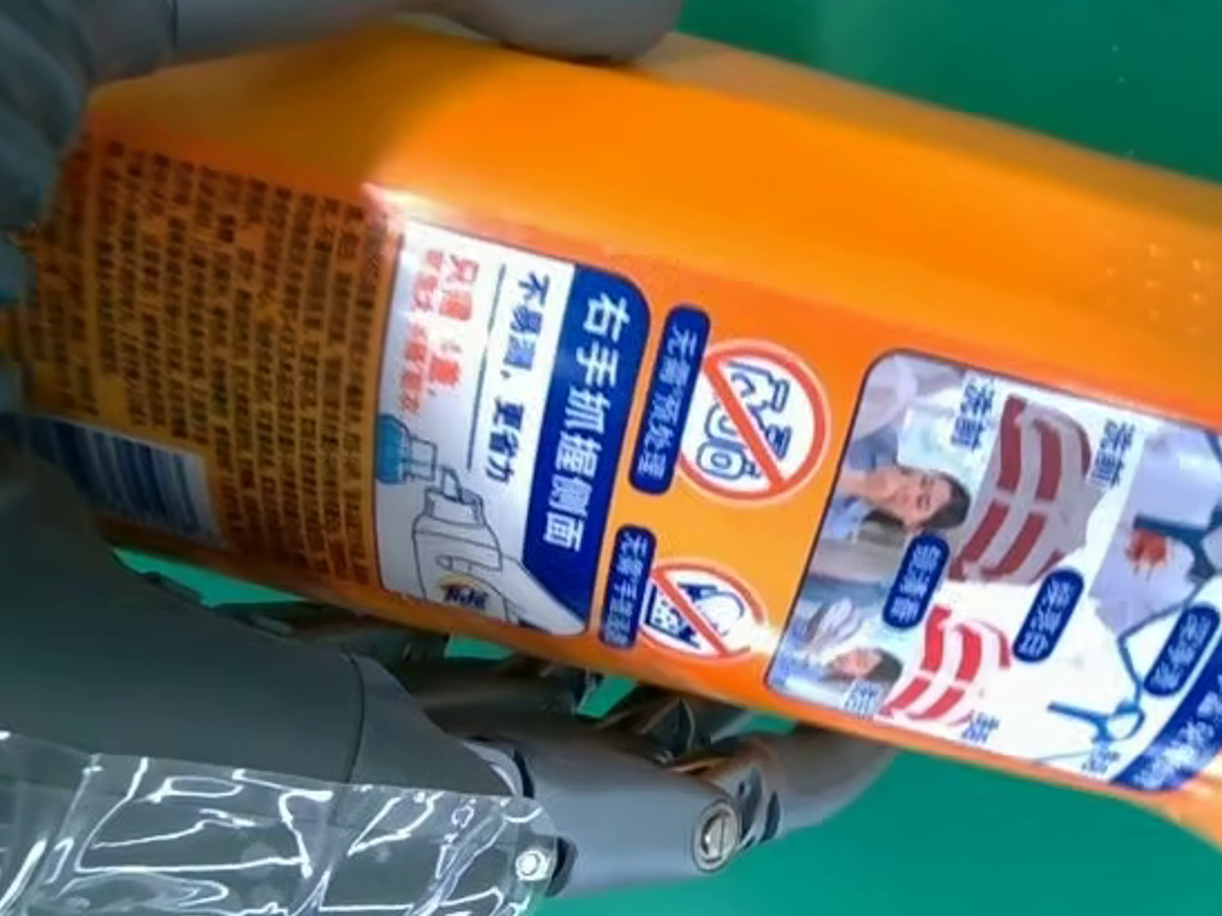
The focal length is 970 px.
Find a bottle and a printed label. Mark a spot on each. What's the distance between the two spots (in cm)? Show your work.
Bottle: pixel (700, 371), depth ~ 9.9 cm
Printed label: pixel (517, 325), depth ~ 10.0 cm
Gap across the image ~ 2.0 cm
Depth gap = 10.0 - 9.9 = 0.1 cm
Straight-line distance = sqrt(gap across the image**2 + depth gap**2) = sqrt(2.0**2 + 0.1**2) = 2.0 cm
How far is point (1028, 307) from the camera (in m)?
0.096
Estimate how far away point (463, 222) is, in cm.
9.8
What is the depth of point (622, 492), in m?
0.105
